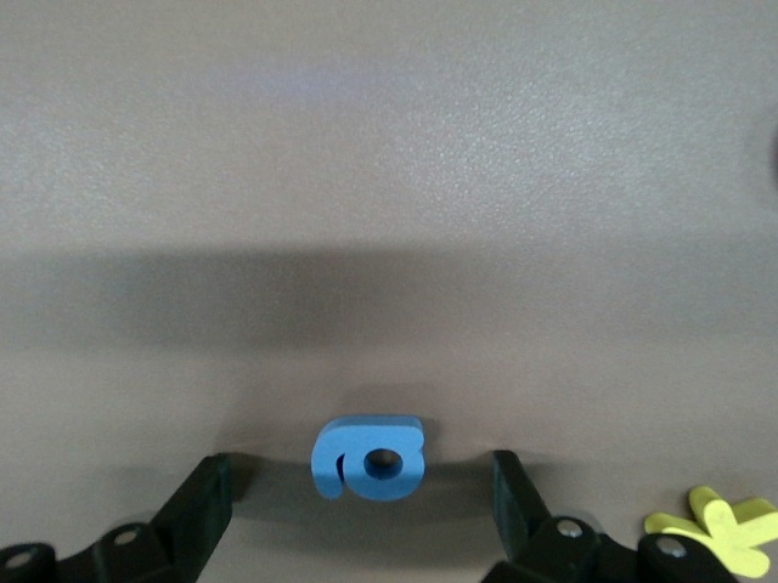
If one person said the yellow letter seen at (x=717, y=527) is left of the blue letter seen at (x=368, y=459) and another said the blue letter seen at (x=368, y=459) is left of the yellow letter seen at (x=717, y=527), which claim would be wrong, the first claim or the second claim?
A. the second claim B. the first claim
B. the first claim

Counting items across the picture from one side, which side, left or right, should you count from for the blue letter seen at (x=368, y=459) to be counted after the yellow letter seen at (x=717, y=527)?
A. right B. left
A. right

